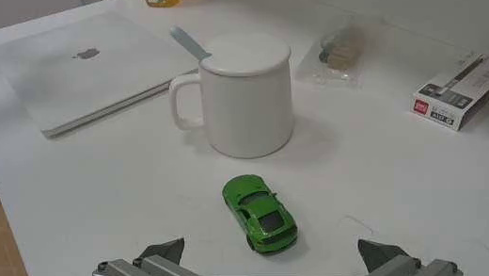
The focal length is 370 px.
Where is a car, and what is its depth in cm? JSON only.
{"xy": [259, 214], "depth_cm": 28.5}
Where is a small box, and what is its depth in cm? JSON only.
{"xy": [460, 90], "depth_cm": 40.0}
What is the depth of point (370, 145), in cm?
37.6
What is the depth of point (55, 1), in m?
2.038
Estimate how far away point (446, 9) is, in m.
0.512
